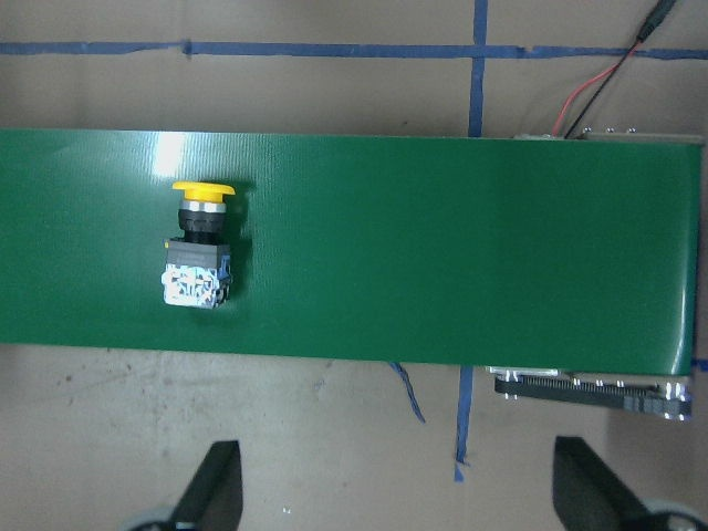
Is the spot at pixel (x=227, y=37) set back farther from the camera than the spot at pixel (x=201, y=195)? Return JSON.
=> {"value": true}
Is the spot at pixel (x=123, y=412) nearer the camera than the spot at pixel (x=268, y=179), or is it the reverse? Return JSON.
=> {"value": "spot at pixel (x=268, y=179)"}
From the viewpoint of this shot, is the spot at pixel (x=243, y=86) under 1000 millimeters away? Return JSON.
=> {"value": true}
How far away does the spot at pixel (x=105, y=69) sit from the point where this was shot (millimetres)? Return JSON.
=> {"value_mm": 423}
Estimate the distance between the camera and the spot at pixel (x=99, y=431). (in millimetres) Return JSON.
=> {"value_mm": 433}
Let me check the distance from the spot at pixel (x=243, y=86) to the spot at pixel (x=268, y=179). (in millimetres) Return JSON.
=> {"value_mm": 115}
